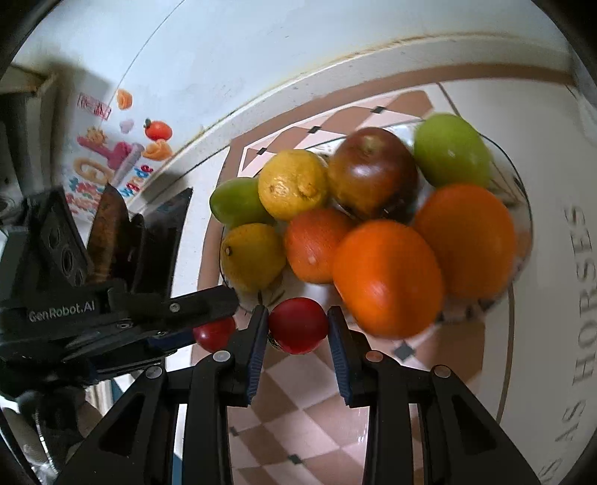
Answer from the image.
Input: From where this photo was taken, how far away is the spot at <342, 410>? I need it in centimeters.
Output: 15.2 cm
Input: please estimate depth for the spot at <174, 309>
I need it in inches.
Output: 4.0 in
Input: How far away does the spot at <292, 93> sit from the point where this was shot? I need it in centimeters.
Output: 26.3 cm
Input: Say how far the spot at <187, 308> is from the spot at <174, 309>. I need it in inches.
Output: 0.3 in
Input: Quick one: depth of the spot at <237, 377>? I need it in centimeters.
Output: 6.8 cm
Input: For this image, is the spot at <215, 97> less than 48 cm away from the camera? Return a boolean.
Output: true
